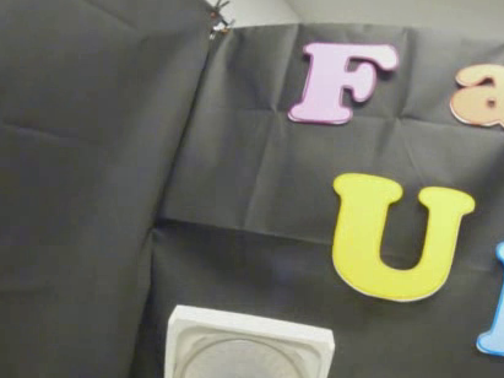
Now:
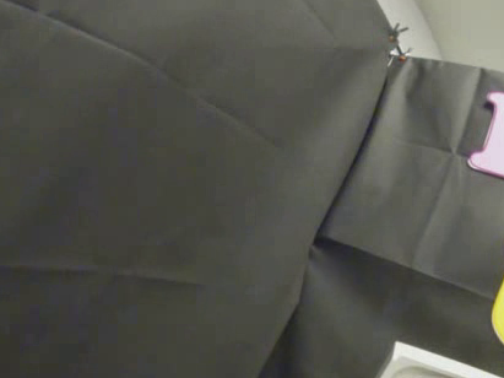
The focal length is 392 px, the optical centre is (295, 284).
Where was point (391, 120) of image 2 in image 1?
[214, 93]
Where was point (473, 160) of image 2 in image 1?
[293, 112]
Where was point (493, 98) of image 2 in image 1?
[309, 49]
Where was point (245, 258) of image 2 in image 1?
[81, 255]
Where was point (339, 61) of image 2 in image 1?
[148, 51]
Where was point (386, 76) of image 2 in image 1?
[208, 52]
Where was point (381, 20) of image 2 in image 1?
[195, 0]
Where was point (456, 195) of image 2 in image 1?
[280, 151]
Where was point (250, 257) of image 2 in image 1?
[86, 253]
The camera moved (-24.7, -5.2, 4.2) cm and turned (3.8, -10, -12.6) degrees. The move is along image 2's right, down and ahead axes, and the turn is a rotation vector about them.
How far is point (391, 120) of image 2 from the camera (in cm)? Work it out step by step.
Same point in image 1: (214, 93)
Lens distortion: too large to triangulate
Depth ≈ 125.0 cm
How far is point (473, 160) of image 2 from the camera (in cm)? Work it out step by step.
Same point in image 1: (293, 112)
Lens distortion: too large to triangulate
Depth ≈ 108.8 cm
